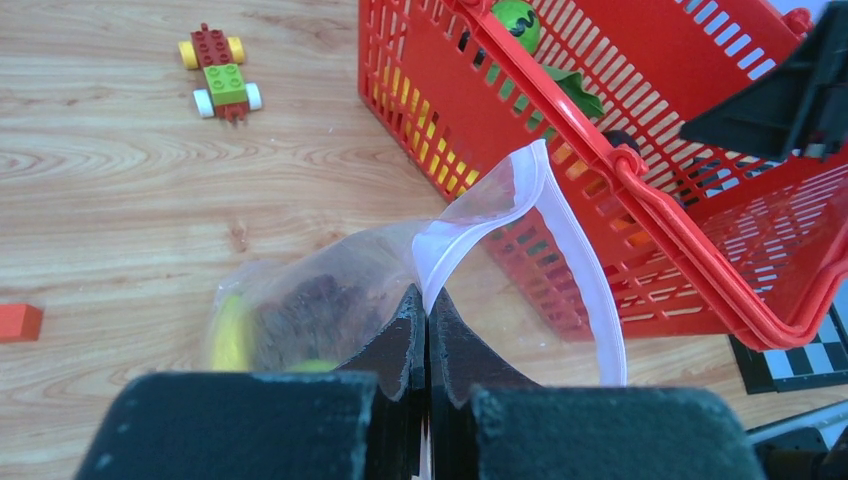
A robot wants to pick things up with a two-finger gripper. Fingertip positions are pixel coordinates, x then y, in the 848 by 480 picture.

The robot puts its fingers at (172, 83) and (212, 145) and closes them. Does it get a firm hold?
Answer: No

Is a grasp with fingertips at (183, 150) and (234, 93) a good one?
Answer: No

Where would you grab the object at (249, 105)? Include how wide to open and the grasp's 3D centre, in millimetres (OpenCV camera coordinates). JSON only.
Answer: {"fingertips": [[205, 125], [251, 72]], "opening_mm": 83, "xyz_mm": [-208, -150, 441]}

